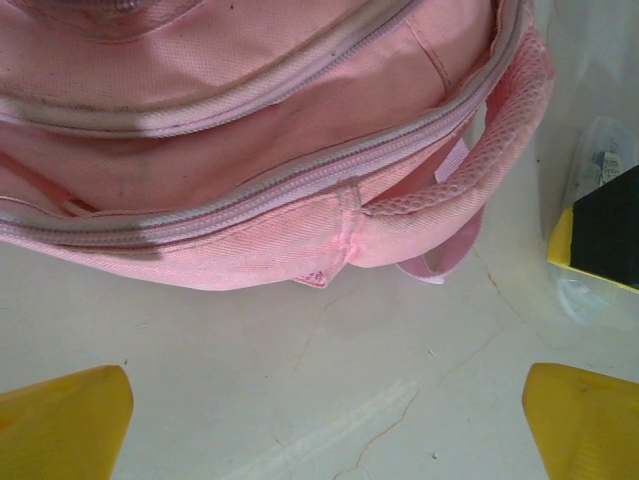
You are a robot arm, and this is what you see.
Q: Is the spot at (x=27, y=290) further back in the scene than the spot at (x=56, y=187)? Return a boolean.
A: true
Q: How far into the scene is the spot at (x=356, y=237), counting from the camera in centimeters?
A: 14.0 centimetres
Q: From the spot at (x=27, y=290), how far is the spot at (x=356, y=237) in centimeters?
A: 12.9 centimetres
Q: Q: distance between the spot at (x=317, y=342) and the spot at (x=193, y=18) in centimeters?
A: 14.0 centimetres
